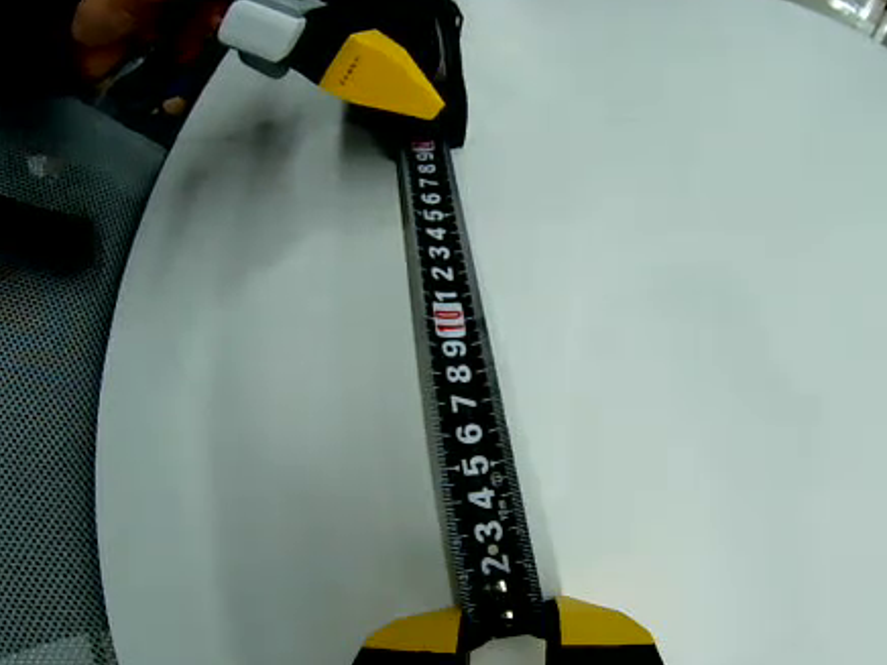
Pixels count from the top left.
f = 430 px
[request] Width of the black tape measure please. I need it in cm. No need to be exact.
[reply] 2 cm
